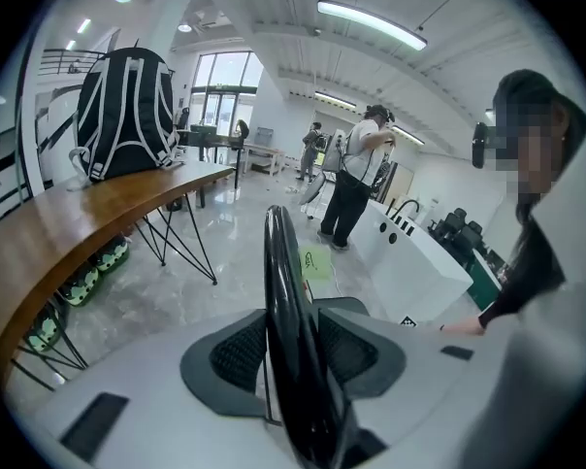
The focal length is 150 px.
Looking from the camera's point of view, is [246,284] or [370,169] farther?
[370,169]

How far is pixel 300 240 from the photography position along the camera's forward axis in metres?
1.63

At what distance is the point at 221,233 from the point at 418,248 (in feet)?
5.72

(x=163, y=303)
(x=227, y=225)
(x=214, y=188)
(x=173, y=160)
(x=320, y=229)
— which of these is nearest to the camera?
(x=173, y=160)

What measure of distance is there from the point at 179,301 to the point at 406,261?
167.5 cm

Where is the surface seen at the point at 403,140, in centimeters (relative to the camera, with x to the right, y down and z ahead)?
(390.0, -335.1, 397.4)

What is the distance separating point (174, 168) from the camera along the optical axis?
41.4cm

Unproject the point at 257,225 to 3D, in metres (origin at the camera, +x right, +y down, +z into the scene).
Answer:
(-0.406, -0.101, 1.655)

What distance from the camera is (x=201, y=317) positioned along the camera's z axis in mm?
698

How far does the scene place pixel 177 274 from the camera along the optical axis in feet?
2.81

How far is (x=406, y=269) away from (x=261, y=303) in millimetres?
1157

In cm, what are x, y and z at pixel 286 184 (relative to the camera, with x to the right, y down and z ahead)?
(-14.9, -118.4, 340.5)

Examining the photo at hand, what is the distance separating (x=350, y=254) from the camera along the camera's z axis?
1679mm

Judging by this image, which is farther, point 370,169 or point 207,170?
point 370,169

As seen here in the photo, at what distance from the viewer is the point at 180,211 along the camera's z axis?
1461 mm

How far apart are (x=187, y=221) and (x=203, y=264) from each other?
671 millimetres

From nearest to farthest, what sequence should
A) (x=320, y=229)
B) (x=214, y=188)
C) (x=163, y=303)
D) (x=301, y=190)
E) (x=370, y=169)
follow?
(x=163, y=303) < (x=370, y=169) < (x=320, y=229) < (x=214, y=188) < (x=301, y=190)

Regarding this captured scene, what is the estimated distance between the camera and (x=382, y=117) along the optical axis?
1.03 meters

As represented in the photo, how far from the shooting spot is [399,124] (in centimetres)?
313.7

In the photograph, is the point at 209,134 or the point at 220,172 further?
the point at 209,134

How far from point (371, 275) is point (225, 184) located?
8.739ft

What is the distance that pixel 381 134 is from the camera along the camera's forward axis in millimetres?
912

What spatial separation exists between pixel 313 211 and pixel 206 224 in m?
1.64
